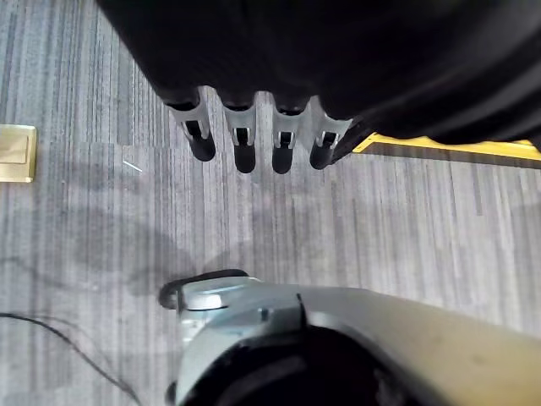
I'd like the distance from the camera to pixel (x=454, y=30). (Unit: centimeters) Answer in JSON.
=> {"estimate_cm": 4.9}
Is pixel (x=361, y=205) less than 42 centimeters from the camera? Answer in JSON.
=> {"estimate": false}
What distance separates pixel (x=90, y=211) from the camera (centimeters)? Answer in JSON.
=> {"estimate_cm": 52.8}
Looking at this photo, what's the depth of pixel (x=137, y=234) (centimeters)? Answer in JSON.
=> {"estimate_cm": 54.6}
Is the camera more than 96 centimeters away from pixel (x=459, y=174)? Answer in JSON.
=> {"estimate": false}
